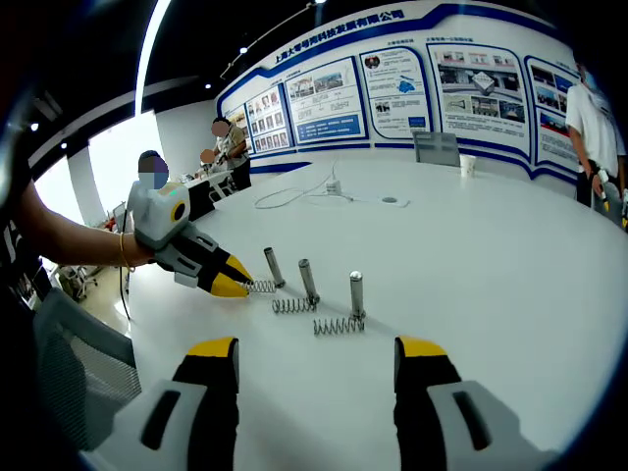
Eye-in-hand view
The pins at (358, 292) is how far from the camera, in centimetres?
About 18.9 cm.
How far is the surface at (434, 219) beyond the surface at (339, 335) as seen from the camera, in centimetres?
by 17.4 cm
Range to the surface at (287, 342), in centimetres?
Its depth is about 19.4 cm.
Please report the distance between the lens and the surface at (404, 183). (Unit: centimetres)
That's 59.9 cm.
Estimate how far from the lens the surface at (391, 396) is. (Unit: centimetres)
I'd say 12.5 cm.
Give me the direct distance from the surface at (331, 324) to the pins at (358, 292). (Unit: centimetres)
Straight line: 4.7 cm.
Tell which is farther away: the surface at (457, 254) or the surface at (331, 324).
Farther: the surface at (457, 254)
